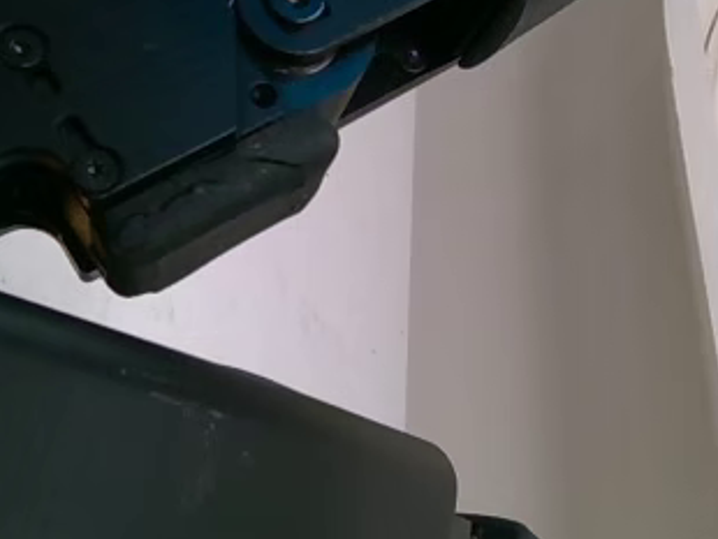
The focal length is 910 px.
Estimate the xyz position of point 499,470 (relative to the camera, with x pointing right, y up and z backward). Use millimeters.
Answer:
(96, -138, -631)

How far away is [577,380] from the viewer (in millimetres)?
637

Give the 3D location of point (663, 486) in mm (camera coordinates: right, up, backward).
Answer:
(195, -139, -584)

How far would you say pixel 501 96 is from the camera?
76.4 centimetres

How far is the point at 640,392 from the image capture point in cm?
61.6

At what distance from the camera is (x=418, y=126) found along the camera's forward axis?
2.576 feet

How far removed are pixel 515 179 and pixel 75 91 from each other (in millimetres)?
666

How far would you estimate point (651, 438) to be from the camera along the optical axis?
600 mm

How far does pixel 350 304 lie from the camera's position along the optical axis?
59.2 cm

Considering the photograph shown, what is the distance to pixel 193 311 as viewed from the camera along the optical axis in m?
0.395

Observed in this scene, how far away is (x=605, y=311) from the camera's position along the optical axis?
65.0cm

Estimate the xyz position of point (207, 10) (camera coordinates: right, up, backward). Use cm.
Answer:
(-1.4, 2.4, -8.5)

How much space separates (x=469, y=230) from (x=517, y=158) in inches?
2.84

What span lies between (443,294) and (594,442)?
16.3cm

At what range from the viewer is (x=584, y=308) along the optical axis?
65.7 centimetres
